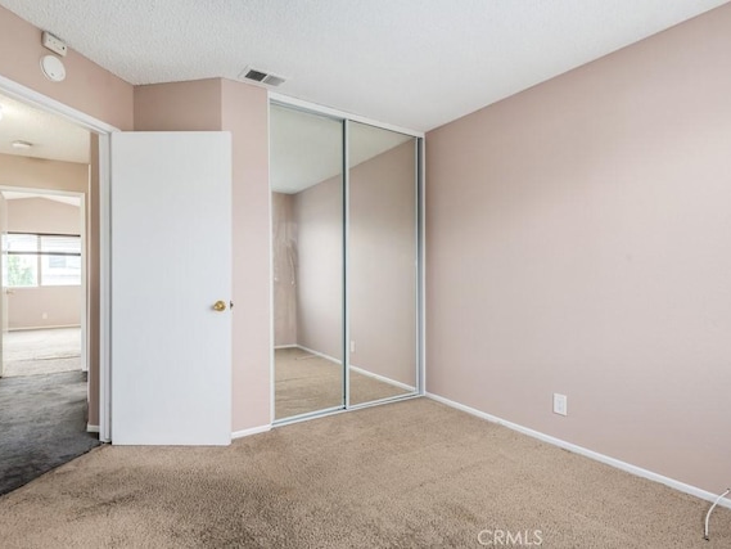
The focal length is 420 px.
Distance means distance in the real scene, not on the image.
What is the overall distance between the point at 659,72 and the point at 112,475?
376 cm

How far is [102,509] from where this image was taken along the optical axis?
1992 mm

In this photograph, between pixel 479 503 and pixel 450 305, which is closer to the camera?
pixel 479 503

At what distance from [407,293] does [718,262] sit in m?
2.30

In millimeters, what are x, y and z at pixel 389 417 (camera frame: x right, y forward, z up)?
(195, 3326, -1140)

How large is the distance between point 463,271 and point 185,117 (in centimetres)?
241

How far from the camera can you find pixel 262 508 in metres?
2.03

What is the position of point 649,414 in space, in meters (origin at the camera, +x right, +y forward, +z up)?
(1.59, 2.35, -0.78)

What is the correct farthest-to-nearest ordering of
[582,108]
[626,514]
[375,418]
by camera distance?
[375,418] → [582,108] → [626,514]

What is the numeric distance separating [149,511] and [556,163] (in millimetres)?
3082

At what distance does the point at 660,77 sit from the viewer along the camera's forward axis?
229 centimetres

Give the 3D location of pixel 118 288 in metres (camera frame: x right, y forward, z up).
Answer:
(-1.60, 2.68, -0.09)

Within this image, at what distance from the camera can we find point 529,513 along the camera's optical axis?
2.02 metres

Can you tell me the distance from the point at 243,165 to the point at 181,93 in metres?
0.65

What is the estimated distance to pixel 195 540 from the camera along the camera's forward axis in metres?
1.78

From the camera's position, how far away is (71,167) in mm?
4840

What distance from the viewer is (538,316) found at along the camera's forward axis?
115 inches

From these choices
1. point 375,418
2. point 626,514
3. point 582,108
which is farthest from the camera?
point 375,418

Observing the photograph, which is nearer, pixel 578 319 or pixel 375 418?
pixel 578 319

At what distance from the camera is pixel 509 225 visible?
3111mm

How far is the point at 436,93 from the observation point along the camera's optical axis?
3048mm

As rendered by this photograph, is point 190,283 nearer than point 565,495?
No

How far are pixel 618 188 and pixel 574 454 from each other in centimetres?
166
